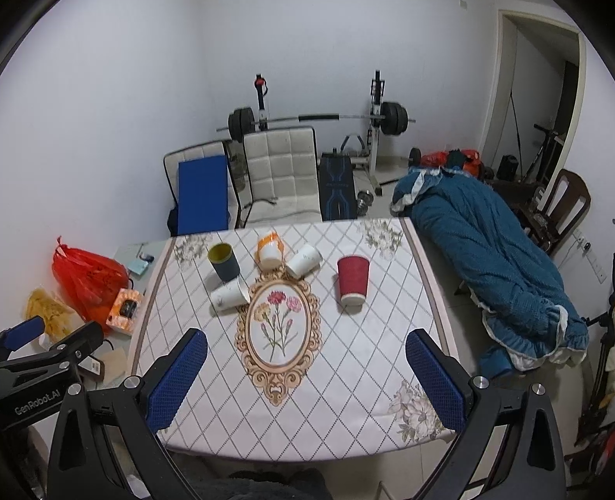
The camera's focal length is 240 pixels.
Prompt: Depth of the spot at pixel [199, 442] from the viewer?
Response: 37.0 centimeters

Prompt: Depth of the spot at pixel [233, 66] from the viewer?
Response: 158.9 centimeters

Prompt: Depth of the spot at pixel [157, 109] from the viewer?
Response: 101.9 centimeters

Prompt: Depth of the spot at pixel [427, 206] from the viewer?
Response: 151.0 centimeters

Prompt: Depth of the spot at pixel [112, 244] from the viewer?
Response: 78.1 centimeters

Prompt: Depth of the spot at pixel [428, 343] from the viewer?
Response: 9.1 centimeters

